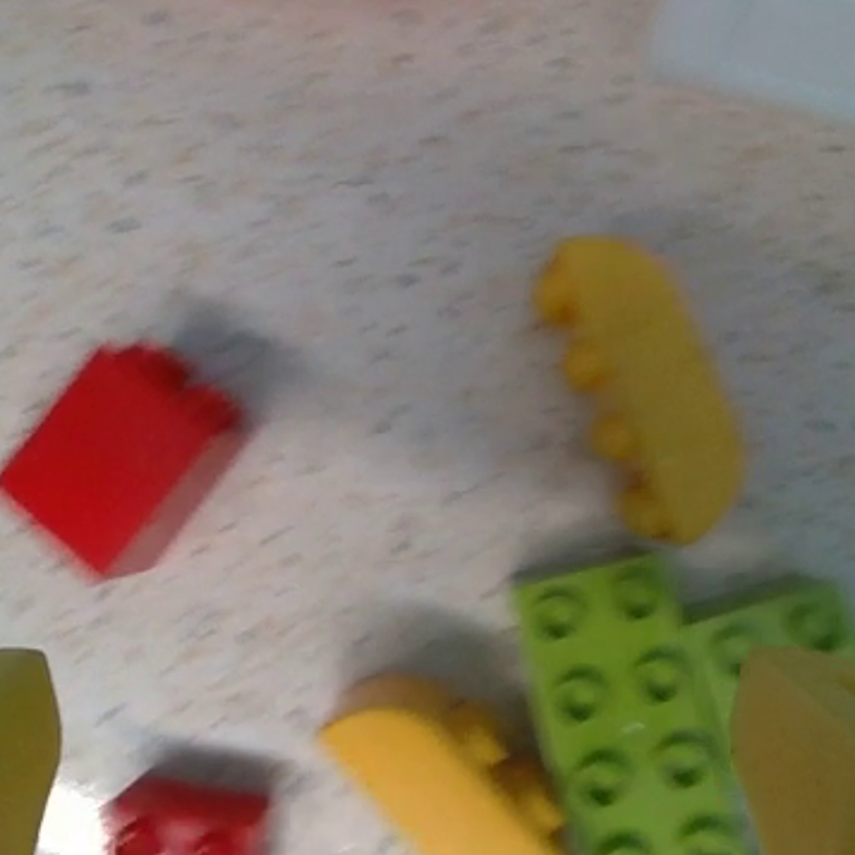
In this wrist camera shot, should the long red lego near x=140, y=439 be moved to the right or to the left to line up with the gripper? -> Right
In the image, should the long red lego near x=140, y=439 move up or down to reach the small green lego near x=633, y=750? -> Down
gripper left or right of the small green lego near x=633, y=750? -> Left
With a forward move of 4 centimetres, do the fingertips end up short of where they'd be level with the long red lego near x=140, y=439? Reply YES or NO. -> YES
